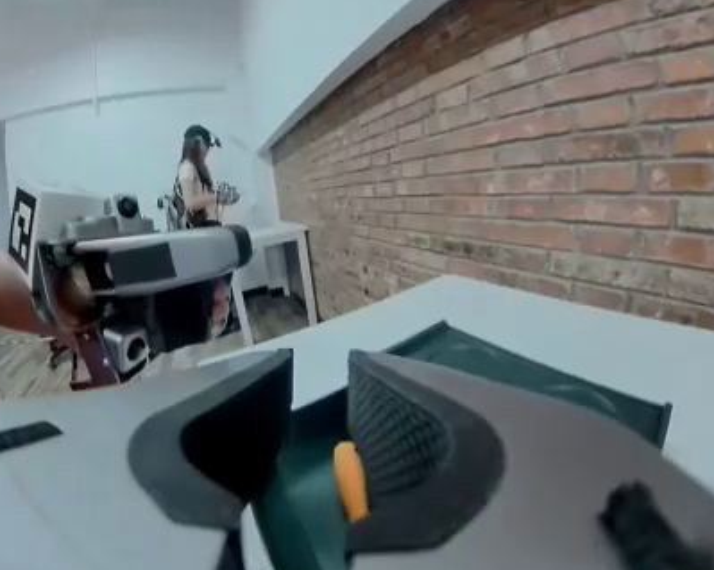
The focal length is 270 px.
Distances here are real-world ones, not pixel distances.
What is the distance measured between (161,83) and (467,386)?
3.03 metres

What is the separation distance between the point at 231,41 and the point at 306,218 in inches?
82.76

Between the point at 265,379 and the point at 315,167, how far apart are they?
5.195ft

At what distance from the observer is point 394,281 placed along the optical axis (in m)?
1.14

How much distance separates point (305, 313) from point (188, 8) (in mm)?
3265

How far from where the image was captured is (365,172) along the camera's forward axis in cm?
107.7

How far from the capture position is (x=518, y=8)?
0.35 metres

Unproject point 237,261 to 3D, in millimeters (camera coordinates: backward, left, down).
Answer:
(-138, 65, -11)

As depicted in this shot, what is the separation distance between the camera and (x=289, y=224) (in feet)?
6.93

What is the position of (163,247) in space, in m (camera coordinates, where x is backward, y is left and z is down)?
(-0.119, 0.100, -0.016)

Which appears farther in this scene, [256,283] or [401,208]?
[256,283]

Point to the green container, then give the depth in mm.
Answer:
(530, 377), 240 mm

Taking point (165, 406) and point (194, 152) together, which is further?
point (194, 152)

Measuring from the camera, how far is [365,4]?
53.5 centimetres

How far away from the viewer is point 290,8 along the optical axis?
87.9 cm

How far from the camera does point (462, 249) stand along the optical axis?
77.4 cm

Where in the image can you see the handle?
(351,481)

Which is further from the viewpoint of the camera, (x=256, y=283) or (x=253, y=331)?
(x=256, y=283)

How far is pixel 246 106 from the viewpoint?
6.900 feet
